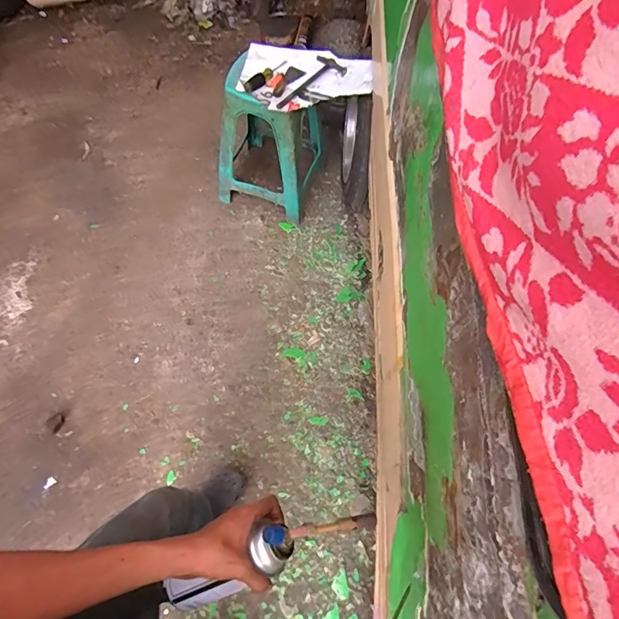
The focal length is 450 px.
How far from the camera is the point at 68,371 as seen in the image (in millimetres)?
1378

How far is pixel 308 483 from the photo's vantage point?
1272 millimetres

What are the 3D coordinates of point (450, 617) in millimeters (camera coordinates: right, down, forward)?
(158, 344, 497)

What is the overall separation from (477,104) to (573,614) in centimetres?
51.1

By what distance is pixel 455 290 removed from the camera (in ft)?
1.846

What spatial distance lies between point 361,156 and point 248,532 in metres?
1.168

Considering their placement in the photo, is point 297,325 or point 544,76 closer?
point 544,76

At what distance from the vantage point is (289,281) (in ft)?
5.055

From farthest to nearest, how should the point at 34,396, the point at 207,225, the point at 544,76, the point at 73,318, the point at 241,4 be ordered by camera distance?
the point at 241,4, the point at 207,225, the point at 73,318, the point at 34,396, the point at 544,76

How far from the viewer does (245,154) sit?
180.9 centimetres

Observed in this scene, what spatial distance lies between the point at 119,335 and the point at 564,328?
1360mm

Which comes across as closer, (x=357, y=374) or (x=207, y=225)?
(x=357, y=374)

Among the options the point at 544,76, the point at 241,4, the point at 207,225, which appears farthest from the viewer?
the point at 241,4

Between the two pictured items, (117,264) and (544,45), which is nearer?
(544,45)

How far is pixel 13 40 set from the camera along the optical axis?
191.0cm

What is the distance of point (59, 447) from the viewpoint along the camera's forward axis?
1.277m

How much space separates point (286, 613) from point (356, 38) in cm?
207.4

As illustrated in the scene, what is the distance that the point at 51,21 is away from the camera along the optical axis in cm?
203.5

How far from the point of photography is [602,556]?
299 mm

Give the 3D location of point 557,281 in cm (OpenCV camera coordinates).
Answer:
(20.2, -2.2, 36.3)

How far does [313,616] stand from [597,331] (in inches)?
44.69

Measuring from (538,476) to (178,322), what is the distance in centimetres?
127.1

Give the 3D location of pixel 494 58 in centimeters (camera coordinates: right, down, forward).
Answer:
(21.6, -29.4, 52.0)
